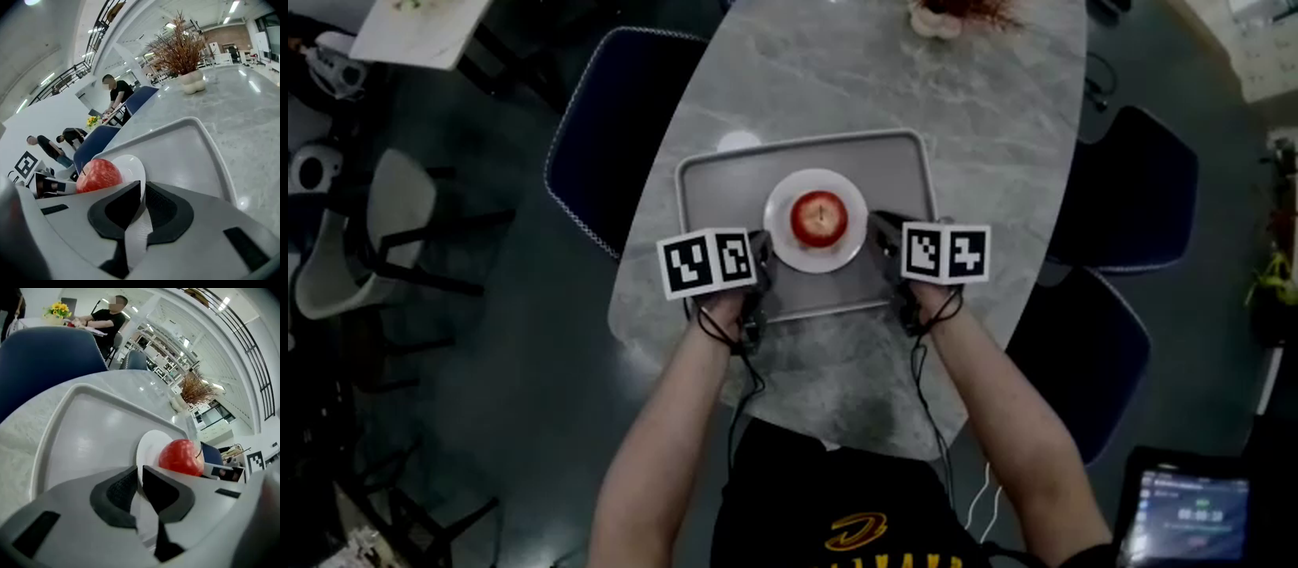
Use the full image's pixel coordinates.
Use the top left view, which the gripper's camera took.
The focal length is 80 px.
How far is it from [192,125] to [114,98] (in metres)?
1.585

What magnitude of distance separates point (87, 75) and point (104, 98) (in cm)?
151.3

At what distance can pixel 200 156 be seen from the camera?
10.8 cm

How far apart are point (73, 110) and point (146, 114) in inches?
111.15

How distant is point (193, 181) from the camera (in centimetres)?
9.3

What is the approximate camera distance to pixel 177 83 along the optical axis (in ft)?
1.527

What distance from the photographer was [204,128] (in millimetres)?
114

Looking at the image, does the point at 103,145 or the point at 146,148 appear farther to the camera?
the point at 103,145

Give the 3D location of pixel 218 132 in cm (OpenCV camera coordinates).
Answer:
(15.2, -1.6, 12.3)

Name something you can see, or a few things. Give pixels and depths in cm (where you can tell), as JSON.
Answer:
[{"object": "apple", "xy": [98, 175]}, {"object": "plate", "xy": [130, 167], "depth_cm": 15.9}]

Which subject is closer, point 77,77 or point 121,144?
point 121,144

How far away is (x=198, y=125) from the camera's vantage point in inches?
5.14

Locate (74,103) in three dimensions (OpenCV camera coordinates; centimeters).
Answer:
(-205.4, -115.6, 208.4)

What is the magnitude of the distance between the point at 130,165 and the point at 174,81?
0.717 meters

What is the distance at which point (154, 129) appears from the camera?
256mm

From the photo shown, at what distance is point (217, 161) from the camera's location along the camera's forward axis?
0.259 feet

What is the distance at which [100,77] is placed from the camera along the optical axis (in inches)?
144.64

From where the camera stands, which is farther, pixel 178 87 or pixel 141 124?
pixel 178 87
